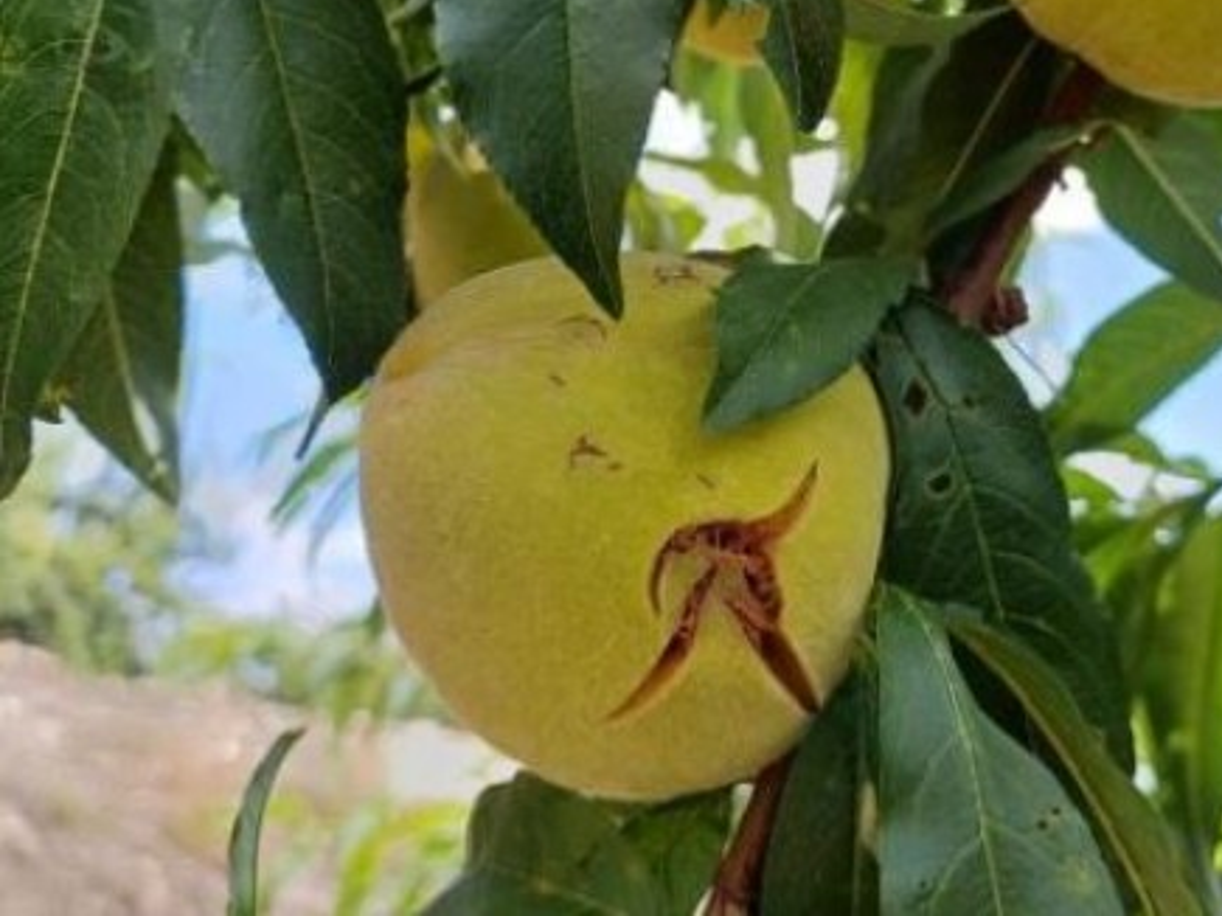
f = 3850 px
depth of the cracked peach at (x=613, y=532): 49.7 cm.
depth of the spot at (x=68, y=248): 46.1 cm.
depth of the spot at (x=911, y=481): 53.9 cm.
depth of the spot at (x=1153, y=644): 73.3 cm.
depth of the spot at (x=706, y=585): 50.3 cm.
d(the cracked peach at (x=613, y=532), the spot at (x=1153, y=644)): 25.6 cm.
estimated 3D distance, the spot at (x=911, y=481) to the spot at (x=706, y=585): 4.6 cm.
